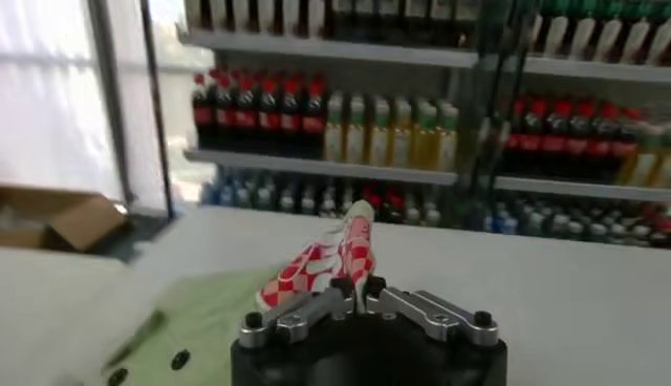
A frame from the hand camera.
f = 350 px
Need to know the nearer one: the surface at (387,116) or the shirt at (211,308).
the shirt at (211,308)
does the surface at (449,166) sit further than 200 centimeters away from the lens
no
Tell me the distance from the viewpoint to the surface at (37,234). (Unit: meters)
1.570 meters
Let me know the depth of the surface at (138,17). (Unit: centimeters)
156.9 centimeters
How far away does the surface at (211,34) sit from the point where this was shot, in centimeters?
101.2 centimeters
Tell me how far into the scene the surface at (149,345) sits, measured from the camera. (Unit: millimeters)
339 millimeters
